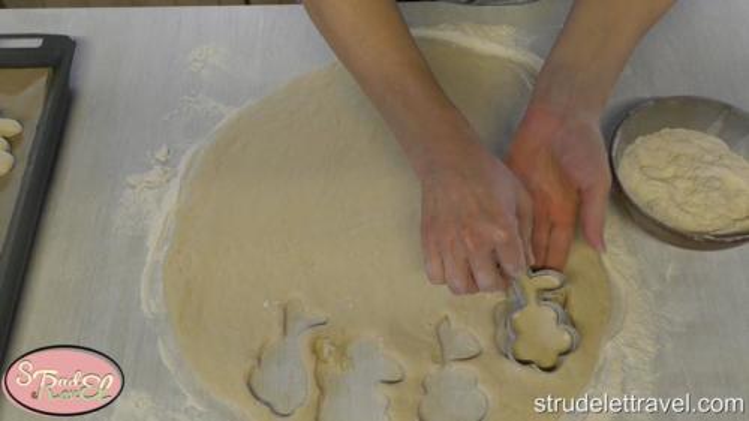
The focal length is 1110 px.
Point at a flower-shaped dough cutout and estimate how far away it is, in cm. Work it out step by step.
Pixel: (540, 325)
Edges: (538, 274), (543, 369)
Apparent span = √((543 - 538)² + (369 - 274)²) = 95 px
Real span ≈ 8.7 cm
Depth = focal length × real span / apparent span = 1110 × 8.7 / 95 = 101.7 cm
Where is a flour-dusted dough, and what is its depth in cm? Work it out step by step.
Pixel: (346, 241)
Edges: (176, 211), (607, 286)
Apparent span = √((607 - 176)² + (286 - 211)²) = 437 px
Real span ≈ 42.9 cm
Depth = focal length × real span / apparent span = 1110 × 42.9 / 437 = 109.0 cm
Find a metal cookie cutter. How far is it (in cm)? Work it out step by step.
Pixel: (540, 300)
Edges: (535, 271), (544, 370)
Apparent span = √((544 - 535)² + (370 - 271)²) = 99 px
Real span ≈ 9.3 cm
Depth = focal length × real span / apparent span = 1110 × 9.3 / 99 = 104.3 cm
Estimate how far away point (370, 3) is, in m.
1.08
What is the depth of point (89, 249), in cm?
110.0
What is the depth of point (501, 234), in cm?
98.1
